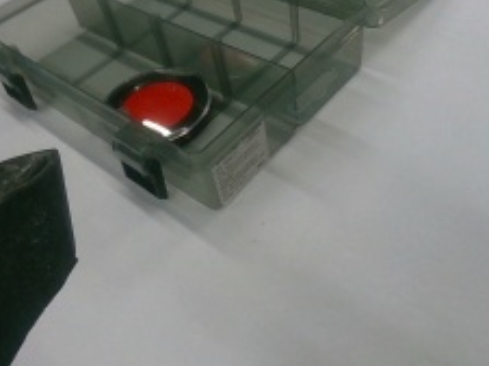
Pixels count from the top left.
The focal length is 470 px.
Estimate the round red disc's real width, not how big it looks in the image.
Somewhere near 39 mm.

